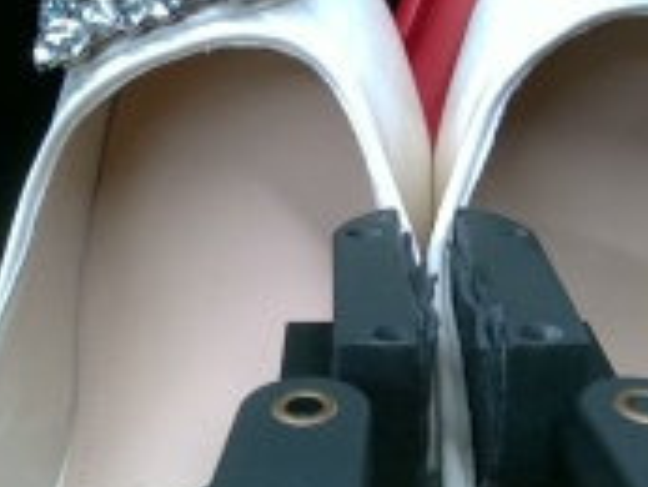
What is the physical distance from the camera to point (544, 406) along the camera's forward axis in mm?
77

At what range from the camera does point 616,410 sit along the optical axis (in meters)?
0.07

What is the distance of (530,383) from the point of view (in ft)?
0.25

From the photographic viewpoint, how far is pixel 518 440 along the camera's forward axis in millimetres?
77

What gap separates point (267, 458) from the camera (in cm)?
6.4

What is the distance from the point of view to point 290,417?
7.1 cm
